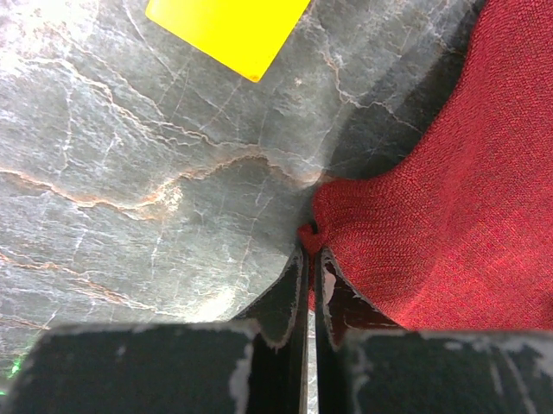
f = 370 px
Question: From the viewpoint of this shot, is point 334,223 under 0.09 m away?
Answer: Nope

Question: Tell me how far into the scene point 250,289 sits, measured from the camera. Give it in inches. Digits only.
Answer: 6.2

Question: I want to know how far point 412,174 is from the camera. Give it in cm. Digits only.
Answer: 12.7

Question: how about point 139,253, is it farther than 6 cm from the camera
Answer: Yep

